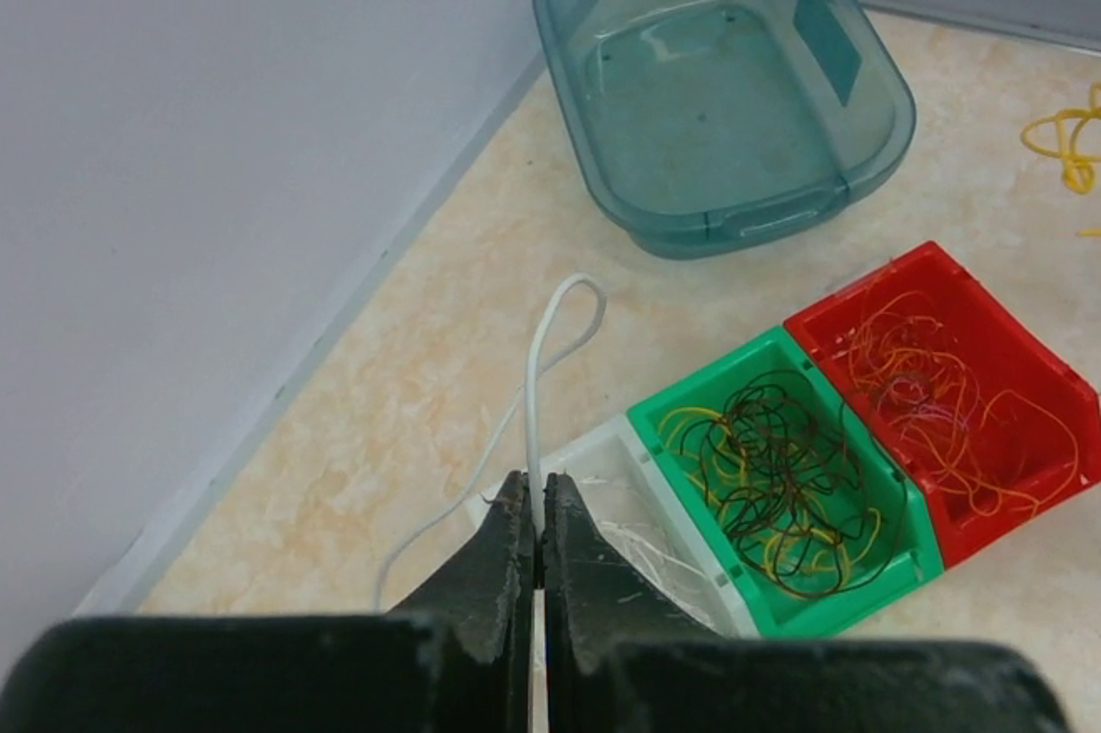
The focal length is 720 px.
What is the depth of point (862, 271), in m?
0.570
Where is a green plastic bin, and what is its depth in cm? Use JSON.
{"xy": [901, 568], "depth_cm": 43.3}
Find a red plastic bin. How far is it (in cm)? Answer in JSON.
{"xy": [979, 409], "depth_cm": 47.3}
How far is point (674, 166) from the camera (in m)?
0.652
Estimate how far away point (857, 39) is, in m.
0.569
